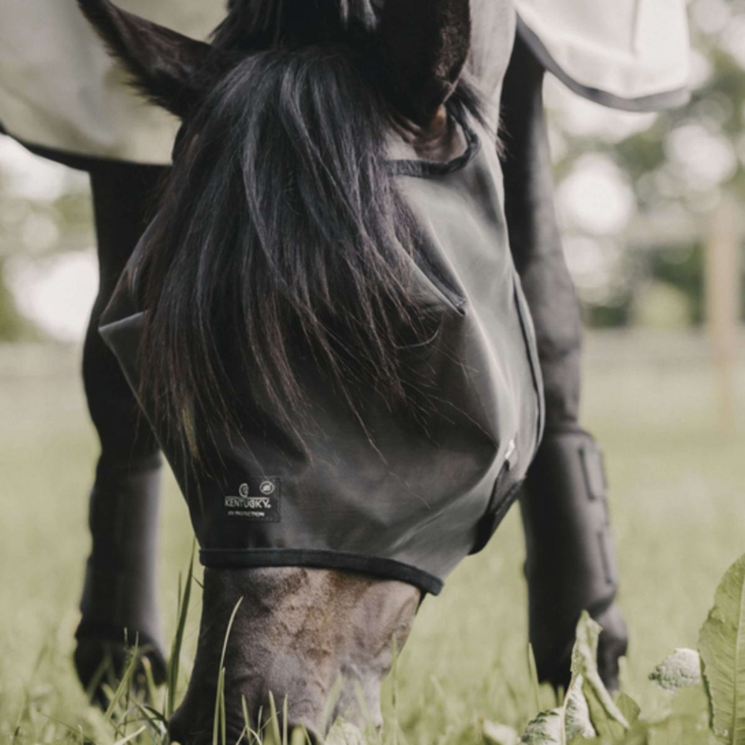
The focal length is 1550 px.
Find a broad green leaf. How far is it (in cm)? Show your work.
Location: (593, 681)
Edge pixels: (582, 611), (609, 736)
Size in the image = √((609 − 582)² + (736 − 611)²) = 128 px
Actual size ≈ 11.6 cm
Distance from the camera = focal length × actual size / size in the image = 1550 × 11.6 / 128 = 140.5 cm
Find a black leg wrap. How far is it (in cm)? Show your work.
Location: (570, 554)
Edge pixels: (563, 429), (567, 679)
Size in the image = √((567 − 563)² + (679 − 429)²) = 250 px
Actual size ≈ 32.0 cm
Distance from the camera = focal length × actual size / size in the image = 1550 × 32.0 / 250 = 198.4 cm
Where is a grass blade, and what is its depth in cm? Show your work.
Location: (179, 636)
Edge pixels: (167, 717), (195, 540)
Size in the image = √((195 − 167)² + (717 − 540)²) = 179 px
Actual size ≈ 18.1 cm
Distance from the camera = focal length × actual size / size in the image = 1550 × 18.1 / 179 = 156.7 cm
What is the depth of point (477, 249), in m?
1.602
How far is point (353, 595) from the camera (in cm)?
150.4
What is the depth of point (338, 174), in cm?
152.0
